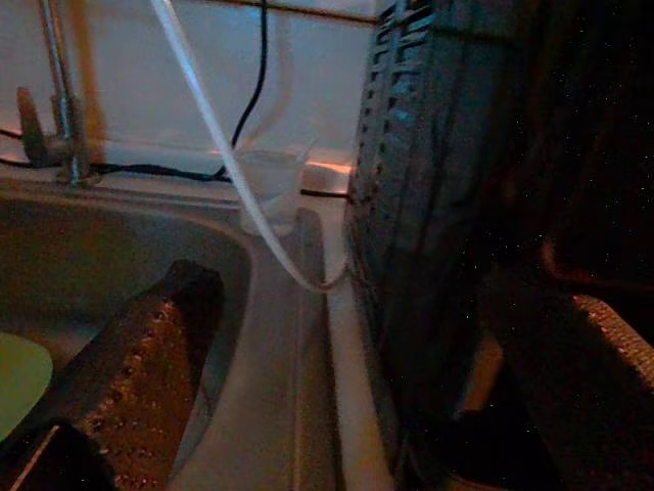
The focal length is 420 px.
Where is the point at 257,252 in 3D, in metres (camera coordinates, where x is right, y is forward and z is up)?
(-0.060, 0.350, -0.011)

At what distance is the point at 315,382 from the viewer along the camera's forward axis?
0.215 metres

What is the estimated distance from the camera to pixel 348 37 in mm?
418

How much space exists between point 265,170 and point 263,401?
218 millimetres

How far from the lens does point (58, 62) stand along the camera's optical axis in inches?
15.54

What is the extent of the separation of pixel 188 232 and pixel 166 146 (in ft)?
0.455

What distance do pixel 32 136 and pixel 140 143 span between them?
0.110m

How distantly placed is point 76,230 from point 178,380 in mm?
404

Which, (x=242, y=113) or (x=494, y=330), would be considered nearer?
(x=494, y=330)

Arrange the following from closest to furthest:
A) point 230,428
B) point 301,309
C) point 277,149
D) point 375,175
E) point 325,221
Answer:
point 230,428, point 375,175, point 301,309, point 325,221, point 277,149

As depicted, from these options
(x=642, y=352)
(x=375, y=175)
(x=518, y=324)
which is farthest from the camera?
(x=375, y=175)

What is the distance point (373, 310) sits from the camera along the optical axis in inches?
9.06

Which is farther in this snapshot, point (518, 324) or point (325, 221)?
point (325, 221)

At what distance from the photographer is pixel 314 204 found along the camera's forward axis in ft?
1.472

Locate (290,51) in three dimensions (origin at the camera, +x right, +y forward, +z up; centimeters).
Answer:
(-3.8, 42.5, 19.5)

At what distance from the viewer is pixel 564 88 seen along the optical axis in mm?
99

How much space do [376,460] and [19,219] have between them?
16.39 inches

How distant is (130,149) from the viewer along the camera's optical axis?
18.63 inches

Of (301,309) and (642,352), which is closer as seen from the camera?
(642,352)

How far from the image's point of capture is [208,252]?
38.8 centimetres

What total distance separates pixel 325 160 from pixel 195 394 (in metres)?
0.411

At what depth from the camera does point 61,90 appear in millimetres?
403

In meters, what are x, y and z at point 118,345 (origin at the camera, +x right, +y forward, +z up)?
(-0.033, 0.064, -0.017)
